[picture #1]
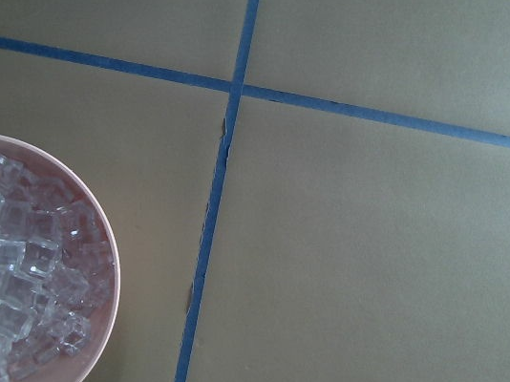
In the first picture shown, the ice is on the left.
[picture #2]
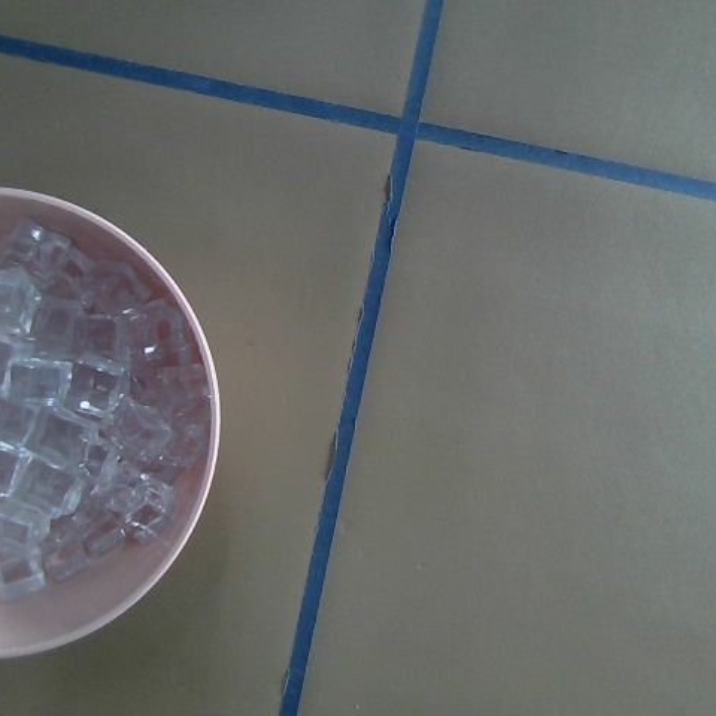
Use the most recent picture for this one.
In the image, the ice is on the left.
